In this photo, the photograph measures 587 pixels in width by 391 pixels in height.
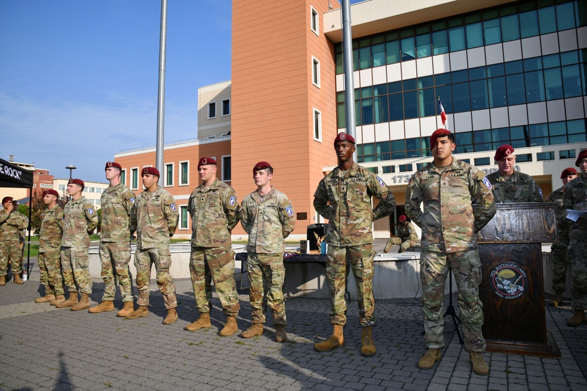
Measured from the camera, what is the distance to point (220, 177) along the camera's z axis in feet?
102

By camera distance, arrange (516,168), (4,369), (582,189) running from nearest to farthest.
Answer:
1. (4,369)
2. (582,189)
3. (516,168)

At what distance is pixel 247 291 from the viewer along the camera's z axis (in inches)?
338

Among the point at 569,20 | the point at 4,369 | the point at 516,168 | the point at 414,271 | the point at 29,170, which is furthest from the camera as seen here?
the point at 569,20

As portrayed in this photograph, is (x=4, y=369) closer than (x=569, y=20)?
Yes

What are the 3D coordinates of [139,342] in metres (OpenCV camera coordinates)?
(-1.93, 1.85, 4.86)

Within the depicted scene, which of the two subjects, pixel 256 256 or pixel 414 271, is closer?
pixel 256 256

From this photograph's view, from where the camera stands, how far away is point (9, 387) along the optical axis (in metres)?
3.47

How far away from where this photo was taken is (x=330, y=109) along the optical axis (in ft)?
95.0

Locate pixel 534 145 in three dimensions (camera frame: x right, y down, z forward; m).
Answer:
(15.19, -3.15, 24.44)

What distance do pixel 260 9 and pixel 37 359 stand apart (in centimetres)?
2739

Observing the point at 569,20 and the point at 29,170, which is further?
the point at 569,20

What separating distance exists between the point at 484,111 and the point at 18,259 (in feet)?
87.0

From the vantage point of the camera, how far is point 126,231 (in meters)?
6.64

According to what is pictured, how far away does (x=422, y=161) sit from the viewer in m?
24.5

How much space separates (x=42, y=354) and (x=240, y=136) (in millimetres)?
24087

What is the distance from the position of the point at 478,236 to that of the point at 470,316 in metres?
0.92

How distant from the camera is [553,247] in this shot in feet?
21.9

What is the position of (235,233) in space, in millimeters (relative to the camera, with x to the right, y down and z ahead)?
(-4260, 2811, 28562)

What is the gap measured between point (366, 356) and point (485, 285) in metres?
1.51

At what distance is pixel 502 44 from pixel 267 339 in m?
27.7

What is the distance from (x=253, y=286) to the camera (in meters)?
5.07

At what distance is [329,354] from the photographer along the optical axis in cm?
423
